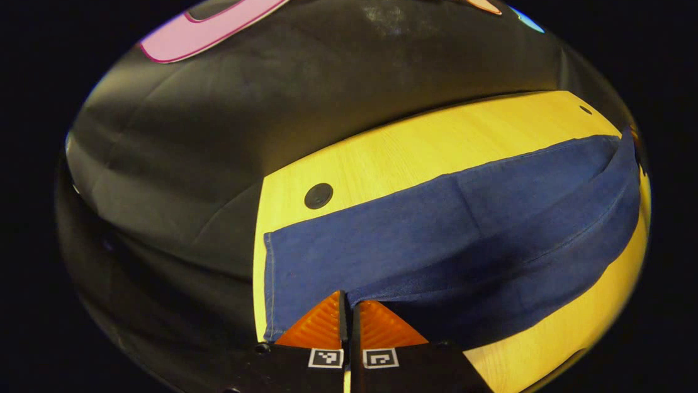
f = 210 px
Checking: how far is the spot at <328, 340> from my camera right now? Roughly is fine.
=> 7 cm
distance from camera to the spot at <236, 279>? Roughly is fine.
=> 48 cm
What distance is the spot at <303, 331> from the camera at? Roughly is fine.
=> 8 cm
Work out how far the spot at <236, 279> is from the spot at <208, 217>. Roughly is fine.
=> 24 cm
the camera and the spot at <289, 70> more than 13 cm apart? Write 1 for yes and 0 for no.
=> 1
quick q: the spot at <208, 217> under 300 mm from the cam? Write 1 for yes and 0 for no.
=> 0
